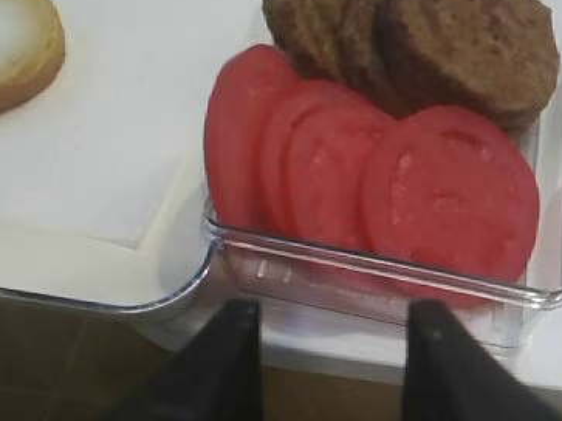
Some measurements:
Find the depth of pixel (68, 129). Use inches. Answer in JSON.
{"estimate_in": 14.4}

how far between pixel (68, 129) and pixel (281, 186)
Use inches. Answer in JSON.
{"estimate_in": 5.2}

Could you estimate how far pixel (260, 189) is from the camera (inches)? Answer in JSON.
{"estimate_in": 11.1}

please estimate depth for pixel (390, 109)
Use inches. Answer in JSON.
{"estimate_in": 12.7}

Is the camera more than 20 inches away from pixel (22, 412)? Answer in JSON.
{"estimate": true}

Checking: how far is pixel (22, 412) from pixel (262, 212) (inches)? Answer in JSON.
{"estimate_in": 39.2}

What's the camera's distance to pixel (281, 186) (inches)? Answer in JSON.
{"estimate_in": 11.1}

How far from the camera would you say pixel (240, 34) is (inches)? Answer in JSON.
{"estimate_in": 15.8}

